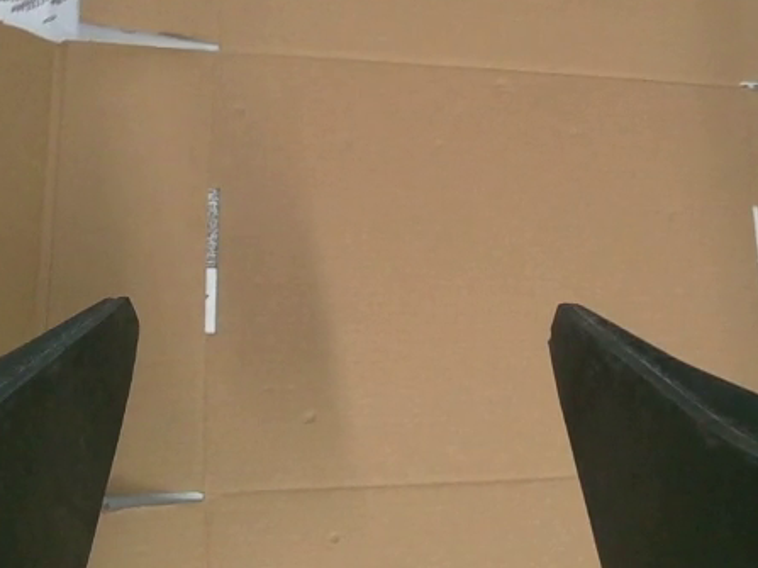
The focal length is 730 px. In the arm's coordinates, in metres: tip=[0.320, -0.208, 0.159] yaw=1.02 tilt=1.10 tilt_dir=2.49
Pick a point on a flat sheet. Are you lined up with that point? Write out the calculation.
Flat sheet: pixel (451, 151)
Going straight down, the gripper lands at: (276, 352)
Offset right in the image: about 0.074 m
Offset up in the image: about 0.089 m
Image right, in the arm's axes = (cos(yaw), sin(yaw)) = (cos(1.02), sin(1.02)) = (0.523, 0.852)
Image up, in the arm's axes = (-sin(yaw), cos(yaw)) = (-0.852, 0.523)
Move = offset right * image right + offset up * image up = 0.074 * (0.523, 0.852) + 0.089 * (-0.852, 0.523) = (-0.037, 0.110) m
Target = tip + move = (0.320, -0.208) + (-0.037, 0.110) = (0.283, -0.098) m
Length of the move = sqrt((-0.037)^2 + 0.110^2) = 0.116 m
Lined up (within 0.02 m)? 0.116 >= 0.02, so no
